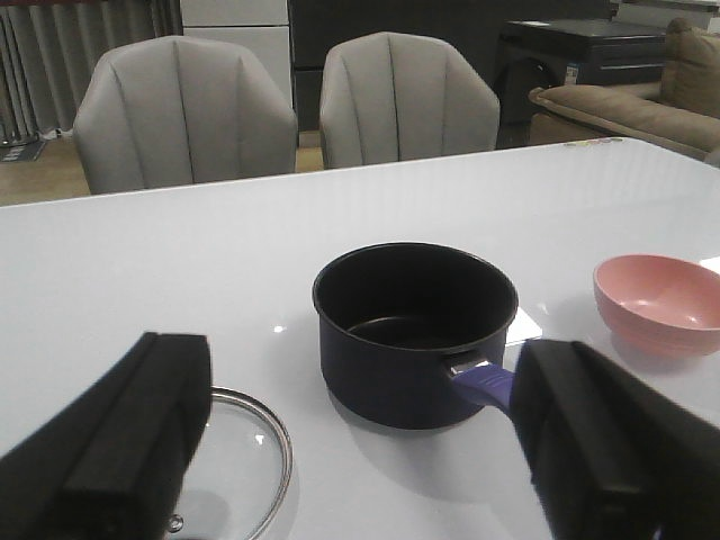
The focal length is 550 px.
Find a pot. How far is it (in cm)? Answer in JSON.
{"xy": [413, 314], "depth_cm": 55.1}
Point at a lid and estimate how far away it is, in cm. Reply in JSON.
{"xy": [236, 483], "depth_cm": 39.6}
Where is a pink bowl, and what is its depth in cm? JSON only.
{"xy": [658, 300], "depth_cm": 56.5}
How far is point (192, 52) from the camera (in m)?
1.299
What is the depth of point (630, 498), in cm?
7.3
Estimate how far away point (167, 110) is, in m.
1.291
